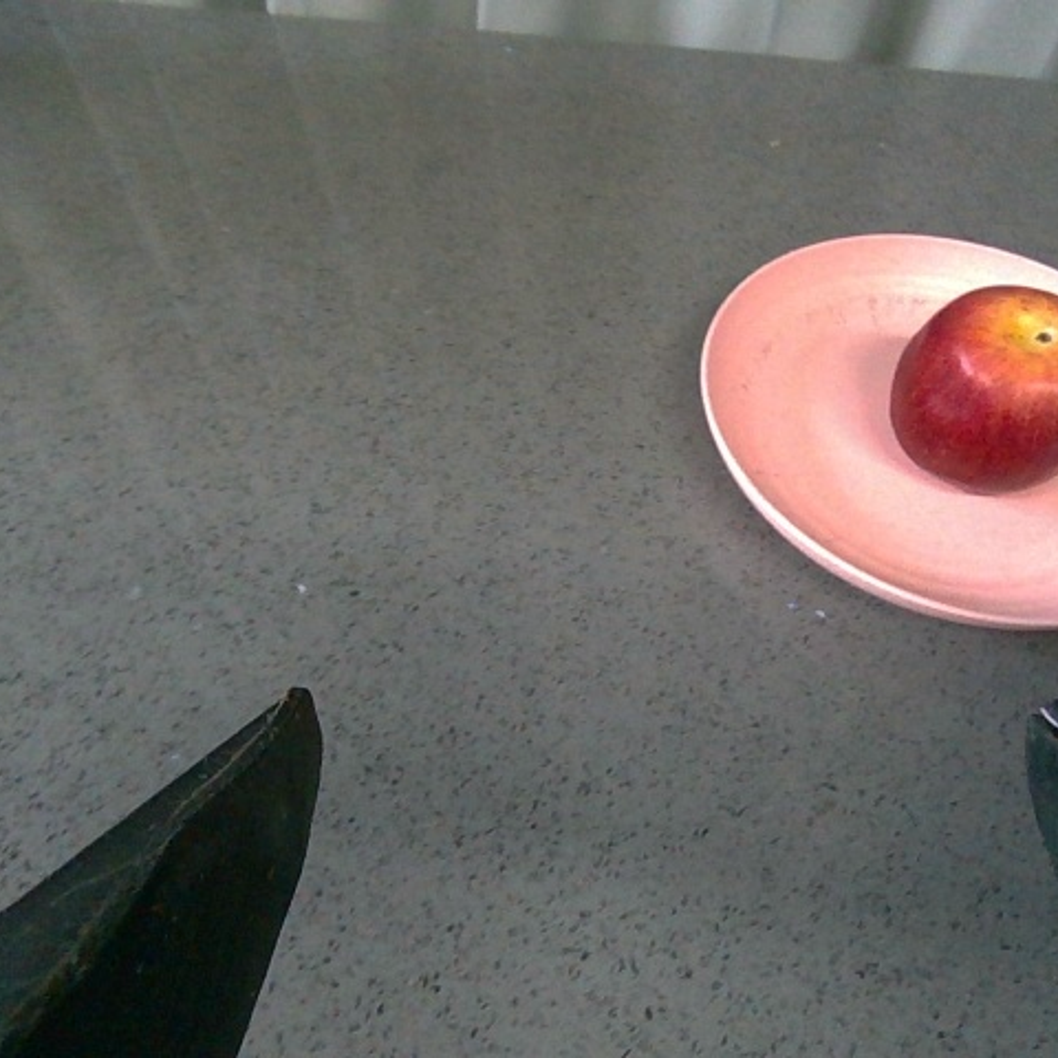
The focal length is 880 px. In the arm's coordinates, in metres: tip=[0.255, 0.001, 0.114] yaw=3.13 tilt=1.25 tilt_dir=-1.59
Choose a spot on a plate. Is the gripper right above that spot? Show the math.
Plate: at (829, 422)
Where the gripper would land: below the image
Error right in the image ≈ 0.107 m
Error up in the image ≈ 0.246 m
Image right, in the arm's axes = (cos(yaw), sin(yaw)) = (cos(3.13), sin(3.13)) = (-1.000, 0.012)
Image up, in the arm's axes = (-sin(yaw), cos(yaw)) = (-0.012, -1.000)
Move = error right · image right + error up · image up = 0.107 · (-1.000, 0.012) + 0.246 · (-0.012, -1.000) = (-0.110, -0.245) m
New position = tip + move = (0.255, 0.001) + (-0.110, -0.245) = (0.145, -0.244) m
Length of the move = √((-0.110)² + (-0.245)²) = 0.269 m
Lined up (within 0.02 m)? 0.269 ≥ 0.02, so no
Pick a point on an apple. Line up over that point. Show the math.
Apple: at (999, 386)
Where the gripper would land: below the image
Error right in the image ≈ 0.149 m
Error up in the image ≈ 0.207 m
Image right, in the arm's axes = (cos(yaw), sin(yaw)) = (cos(3.13), sin(3.13)) = (-1.000, 0.012)
Image up, in the arm's axes = (-sin(yaw), cos(yaw)) = (-0.012, -1.000)
Move = error right · image right + error up · image up = 0.149 · (-1.000, 0.012) + 0.207 · (-0.012, -1.000) = (-0.151, -0.205) m
New position = tip + move = (0.255, 0.001) + (-0.151, -0.205) = (0.104, -0.204) m
Length of the move = √((-0.151)² + (-0.205)²) = 0.255 m
Lined up to begin with (within 0.02 m)? 0.255 ≥ 0.02, so no
